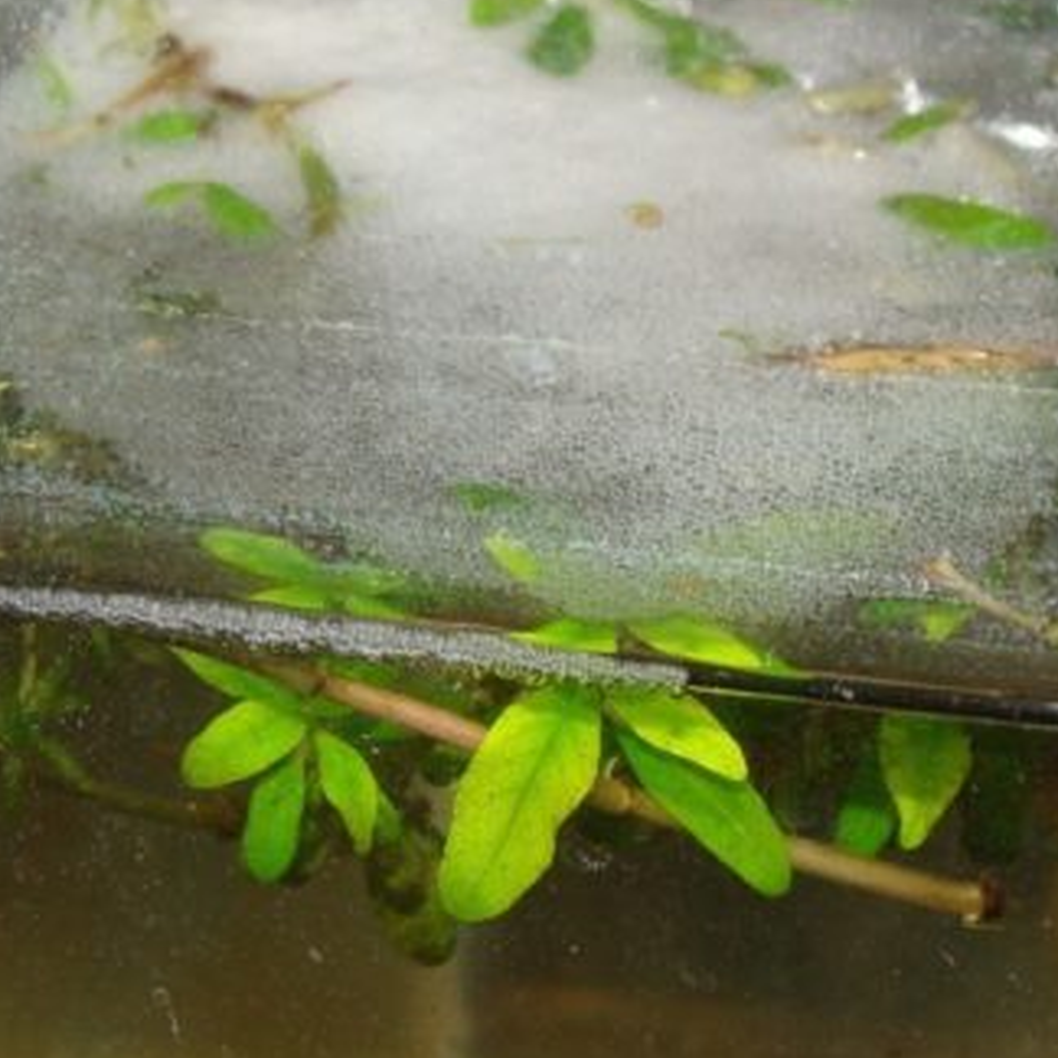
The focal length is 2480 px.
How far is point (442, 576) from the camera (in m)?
0.24
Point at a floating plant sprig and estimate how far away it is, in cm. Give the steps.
Position in the image: (569, 752)
Endpoints: (184, 654), (994, 889)
Span in pixels = sqrt((994 - 184)^2 + (889 - 654)^2) = 843 px
Actual span: about 8.1 cm
Depth = focal length * actual span / span in pixels = 2480 * 8.1 / 843 = 23.8 cm
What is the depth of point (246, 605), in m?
0.24
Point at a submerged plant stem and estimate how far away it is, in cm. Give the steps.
Position in the image: (644, 808)
Endpoints: (266, 671), (997, 912)
Span in pixels = sqrt((997 - 266)^2 + (912 - 671)^2) = 770 px
Actual span: about 7.5 cm
Depth = focal length * actual span / span in pixels = 2480 * 7.5 / 770 = 24.2 cm
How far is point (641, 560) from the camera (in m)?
0.24
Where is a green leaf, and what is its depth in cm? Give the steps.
Position in the image: (517, 798)
Endpoints: (458, 919), (573, 687)
Span in pixels = sqrt((573 - 458)^2 + (919 - 687)^2) = 259 px
Actual span: about 2.5 cm
Depth = focal length * actual span / span in pixels = 2480 * 2.5 / 259 = 23.9 cm
